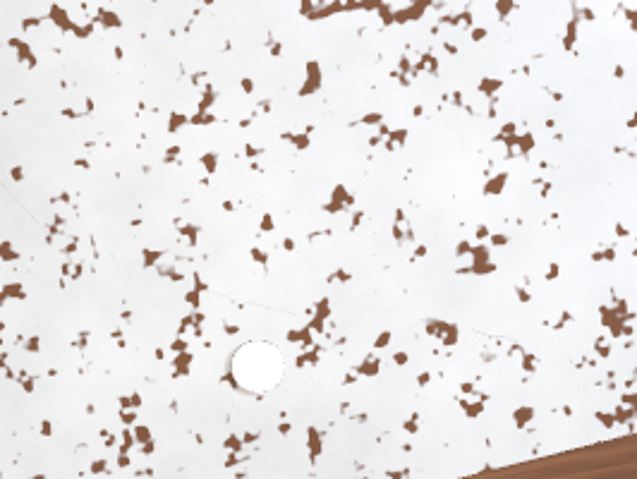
[INFO] measured depth of the coin at (257,365): 12 inches
[INFO] camera depth of the surface at (120,41): 12 inches
[INFO] distance camera to the surface at (566,61): 13 inches
